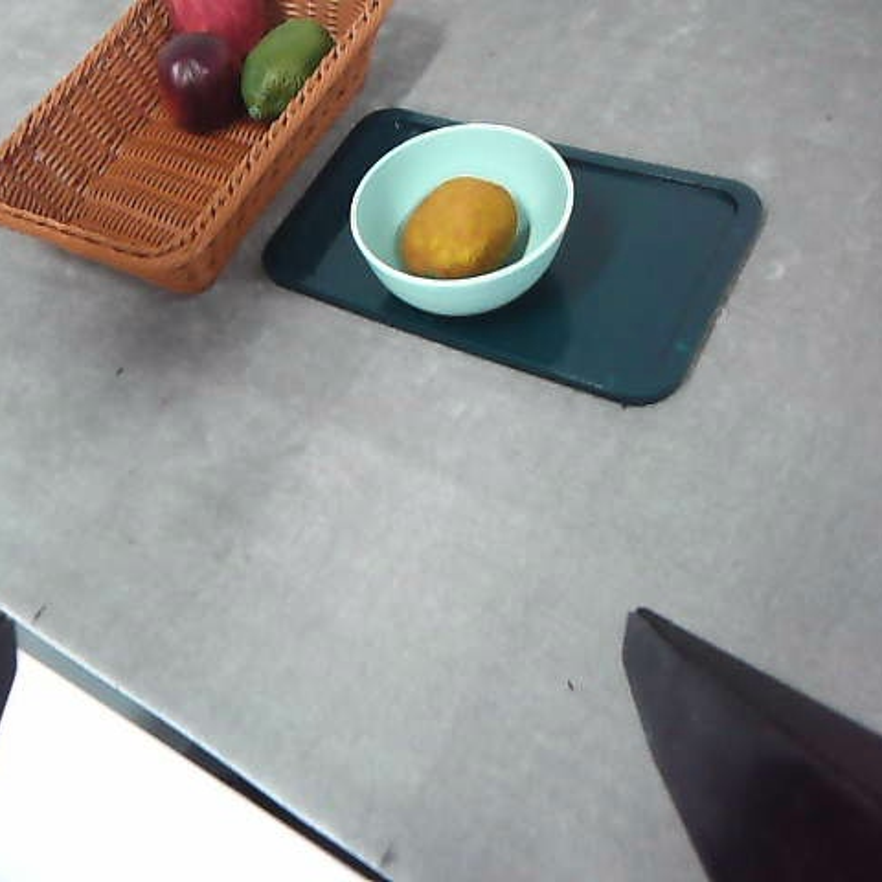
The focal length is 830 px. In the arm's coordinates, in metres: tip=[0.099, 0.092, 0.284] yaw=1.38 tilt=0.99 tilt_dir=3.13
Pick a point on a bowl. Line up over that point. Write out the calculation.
Bowl: pixel (511, 157)
Where the gripper would land: (491, 872)
Gap right in the image ≈ 0.056 m
Gap up in the image ≈ 0.356 m
Image right, in the arm's axes = (cos(yaw), sin(yaw)) = (cos(1.38), sin(1.38)) = (0.190, 0.982)
Image up, in the arm's axes = (-sin(yaw), cos(yaw)) = (-0.982, 0.190)
Move = gap right · image right + gap up · image up = 0.056 · (0.190, 0.982) + 0.356 · (-0.982, 0.190) = (-0.339, 0.123) m
New position = tip + move = (0.099, 0.092) + (-0.339, 0.123) = (-0.240, 0.215) m
Distance to move = √((-0.339)² + 0.123²) = 0.361 m
Lined up before the move (within 0.02 m)? 0.361 ≥ 0.02, so no
